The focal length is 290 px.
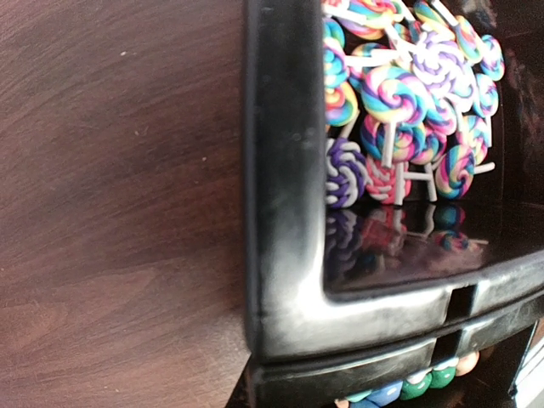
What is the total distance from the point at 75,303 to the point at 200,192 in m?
0.115

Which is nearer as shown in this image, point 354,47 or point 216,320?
point 354,47

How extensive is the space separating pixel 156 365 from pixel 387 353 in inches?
6.62

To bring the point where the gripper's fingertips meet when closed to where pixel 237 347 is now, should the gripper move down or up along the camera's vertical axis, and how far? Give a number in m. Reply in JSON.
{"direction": "down", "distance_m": 0.035}

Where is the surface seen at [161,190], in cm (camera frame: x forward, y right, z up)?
(15.7, -6.8, 1.3)

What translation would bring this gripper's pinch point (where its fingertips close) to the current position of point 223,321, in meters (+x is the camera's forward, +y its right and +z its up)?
(0.075, -0.036, -0.015)

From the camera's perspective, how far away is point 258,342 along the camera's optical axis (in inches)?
1.92

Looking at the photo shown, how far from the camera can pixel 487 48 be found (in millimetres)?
108

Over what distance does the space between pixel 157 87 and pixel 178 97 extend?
0.052 ft

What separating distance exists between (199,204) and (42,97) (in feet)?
0.447

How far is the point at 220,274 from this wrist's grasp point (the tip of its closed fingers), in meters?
0.083

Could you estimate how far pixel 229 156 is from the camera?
0.533ft

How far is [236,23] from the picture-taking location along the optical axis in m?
0.156

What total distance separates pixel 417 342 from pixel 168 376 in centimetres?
17.4

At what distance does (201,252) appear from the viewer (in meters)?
0.163

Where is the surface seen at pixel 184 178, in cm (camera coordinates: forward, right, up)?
(15.9, -5.4, 2.0)

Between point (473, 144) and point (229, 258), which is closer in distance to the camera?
point (473, 144)

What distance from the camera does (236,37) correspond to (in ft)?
0.516

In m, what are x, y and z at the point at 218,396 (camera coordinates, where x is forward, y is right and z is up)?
(0.172, -0.043, -0.130)

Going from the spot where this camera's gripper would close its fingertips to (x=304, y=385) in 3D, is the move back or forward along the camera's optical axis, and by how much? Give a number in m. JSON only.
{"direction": "back", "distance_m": 0.041}

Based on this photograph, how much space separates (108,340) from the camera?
0.511 feet

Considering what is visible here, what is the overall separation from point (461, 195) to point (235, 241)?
12.6 cm

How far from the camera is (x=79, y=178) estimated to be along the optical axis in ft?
0.481

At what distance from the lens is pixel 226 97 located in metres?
0.159
